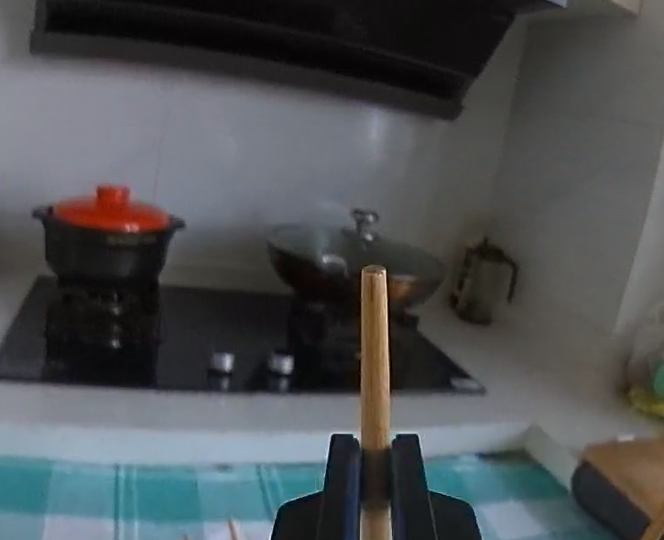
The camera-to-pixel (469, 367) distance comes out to 980 mm.
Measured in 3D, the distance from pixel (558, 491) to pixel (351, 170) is 791 mm.
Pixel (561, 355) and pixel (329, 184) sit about 609 mm from each other.
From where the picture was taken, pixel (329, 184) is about 1226 mm away.
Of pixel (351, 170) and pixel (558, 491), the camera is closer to pixel (558, 491).
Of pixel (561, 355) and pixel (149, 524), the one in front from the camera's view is pixel (149, 524).
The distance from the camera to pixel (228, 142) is 1132 mm.
